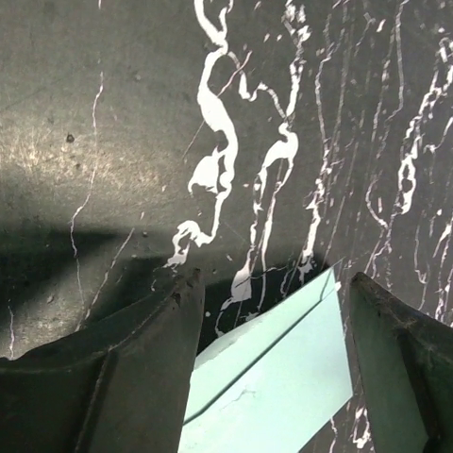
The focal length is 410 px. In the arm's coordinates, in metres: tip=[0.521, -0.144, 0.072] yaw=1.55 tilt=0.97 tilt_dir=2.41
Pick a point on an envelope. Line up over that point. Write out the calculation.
Envelope: pixel (276, 374)
Where the gripper would land: (194, 251)
Error right in the image ≈ 0.053 m
Error up in the image ≈ -0.084 m
Image right, in the arm's axes = (cos(yaw), sin(yaw)) = (cos(1.55), sin(1.55)) = (0.021, 1.000)
Image up, in the arm's axes = (-sin(yaw), cos(yaw)) = (-1.000, 0.021)
Move = error right × image right + error up × image up = 0.053 × (0.021, 1.000) + (-0.084) × (-1.000, 0.021) = (0.085, 0.051) m
Target = tip + move = (0.521, -0.144) + (0.085, 0.051) = (0.606, -0.093) m
Distance to move = √(0.085² + 0.051²) = 0.099 m
Already lined up (within 0.02 m)? 0.099 ≥ 0.02, so no
